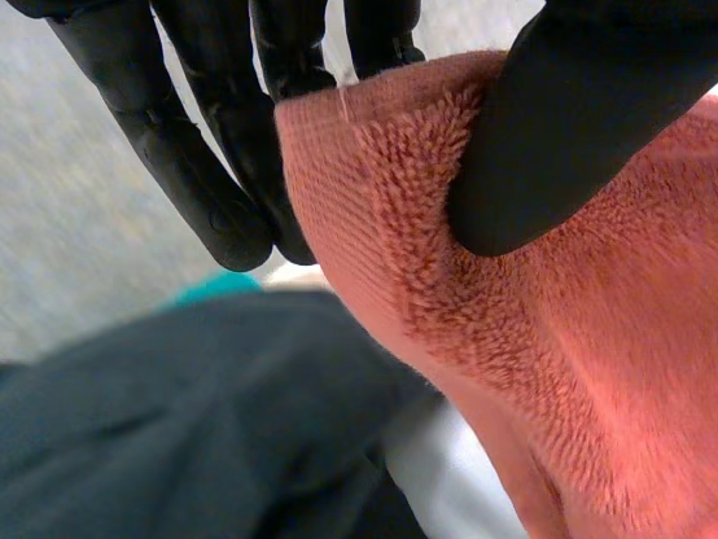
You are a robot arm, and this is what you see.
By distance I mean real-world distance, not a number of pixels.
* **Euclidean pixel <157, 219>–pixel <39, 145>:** 14 cm
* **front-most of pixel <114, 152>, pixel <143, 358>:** Pixel <143, 358>
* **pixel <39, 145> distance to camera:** 52 cm
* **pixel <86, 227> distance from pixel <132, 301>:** 10 cm
